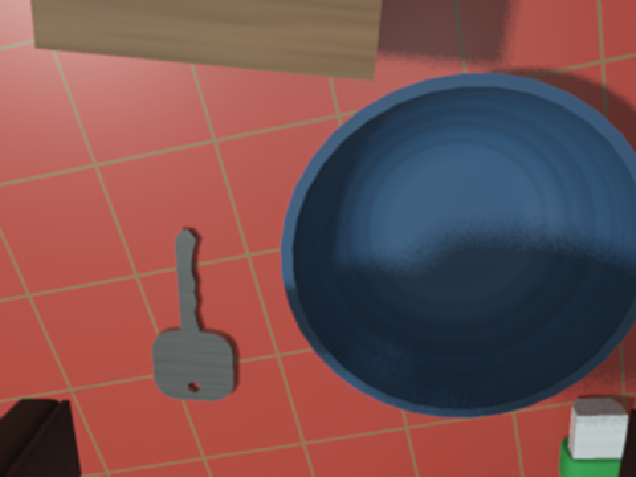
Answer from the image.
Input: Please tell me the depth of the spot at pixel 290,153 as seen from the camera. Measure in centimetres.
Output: approximately 17.8 cm
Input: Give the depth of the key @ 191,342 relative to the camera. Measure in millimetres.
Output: approximately 200 mm
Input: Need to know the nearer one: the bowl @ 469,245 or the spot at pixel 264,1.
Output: the spot at pixel 264,1
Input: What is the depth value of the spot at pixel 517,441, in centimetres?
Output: approximately 20.9 cm
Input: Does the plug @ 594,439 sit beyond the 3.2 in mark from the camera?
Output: yes
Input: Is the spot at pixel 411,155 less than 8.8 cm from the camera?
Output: no
